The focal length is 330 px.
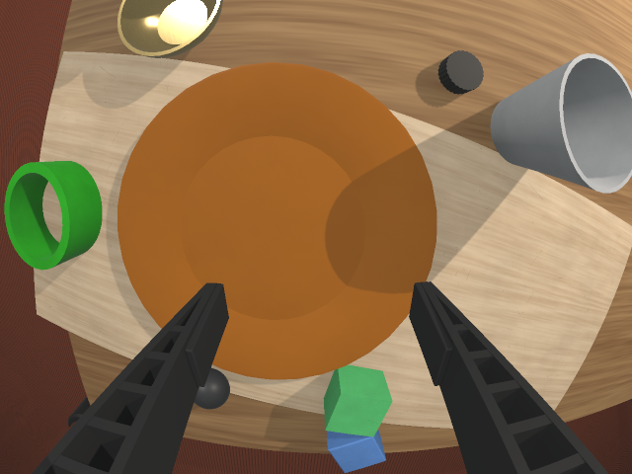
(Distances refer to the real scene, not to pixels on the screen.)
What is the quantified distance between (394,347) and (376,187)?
0.481 ft

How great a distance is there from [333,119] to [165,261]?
17.6 cm

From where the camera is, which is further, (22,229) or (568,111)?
(22,229)

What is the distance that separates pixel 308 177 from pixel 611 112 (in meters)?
0.243

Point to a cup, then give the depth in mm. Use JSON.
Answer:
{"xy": [587, 121], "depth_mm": 184}

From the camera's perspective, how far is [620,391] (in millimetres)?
321

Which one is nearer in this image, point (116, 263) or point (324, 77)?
point (324, 77)

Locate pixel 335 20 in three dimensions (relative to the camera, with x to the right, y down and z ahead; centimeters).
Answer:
(1.5, -17.4, 22.2)

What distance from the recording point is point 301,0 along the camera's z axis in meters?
0.218

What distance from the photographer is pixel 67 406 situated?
54.95 inches

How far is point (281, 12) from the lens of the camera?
8.67 inches

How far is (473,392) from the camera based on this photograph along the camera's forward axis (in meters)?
0.066

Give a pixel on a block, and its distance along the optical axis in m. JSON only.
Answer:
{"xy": [355, 401], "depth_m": 0.243}

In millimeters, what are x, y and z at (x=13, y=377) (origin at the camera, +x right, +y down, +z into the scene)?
(-2030, 944, 1371)

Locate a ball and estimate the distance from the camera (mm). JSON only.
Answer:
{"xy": [213, 391], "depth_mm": 252}

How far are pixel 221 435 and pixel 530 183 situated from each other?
0.410 meters

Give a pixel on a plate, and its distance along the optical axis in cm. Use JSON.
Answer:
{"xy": [279, 216], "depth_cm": 25.1}

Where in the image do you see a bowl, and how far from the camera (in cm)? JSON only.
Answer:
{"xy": [166, 25], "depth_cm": 21.4}

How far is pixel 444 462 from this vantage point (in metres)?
1.482

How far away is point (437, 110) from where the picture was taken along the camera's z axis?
239 mm

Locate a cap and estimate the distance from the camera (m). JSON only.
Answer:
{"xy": [460, 72], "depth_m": 0.215}

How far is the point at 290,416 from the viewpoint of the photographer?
0.988ft
